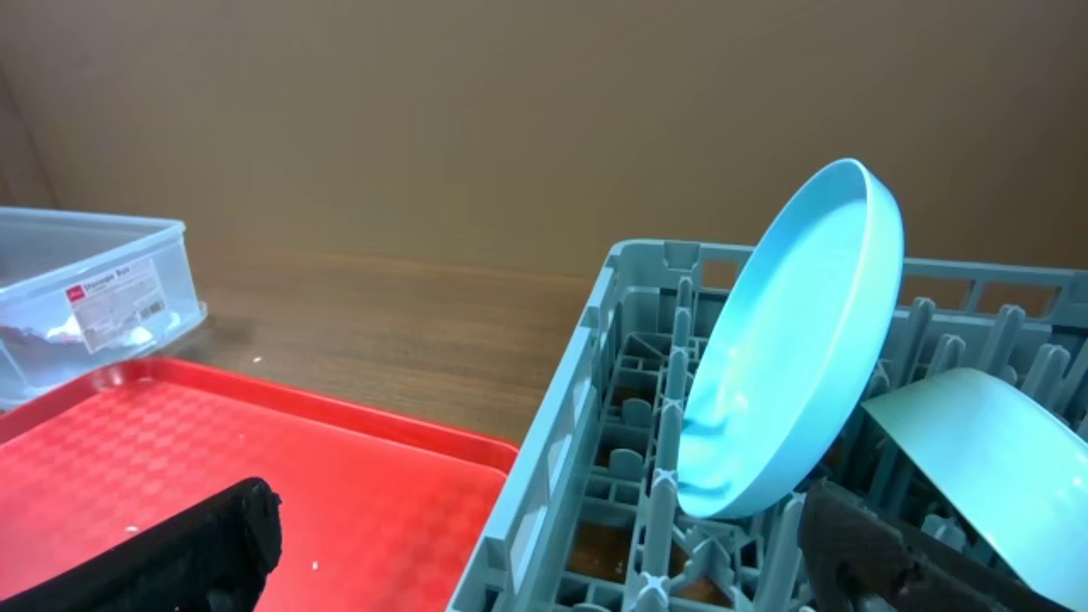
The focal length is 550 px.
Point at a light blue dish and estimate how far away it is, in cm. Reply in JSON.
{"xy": [803, 323], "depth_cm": 29.5}
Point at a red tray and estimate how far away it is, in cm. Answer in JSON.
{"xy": [157, 430], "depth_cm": 40.9}
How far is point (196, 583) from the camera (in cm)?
7.3
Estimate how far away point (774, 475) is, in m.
0.204
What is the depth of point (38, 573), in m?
0.300
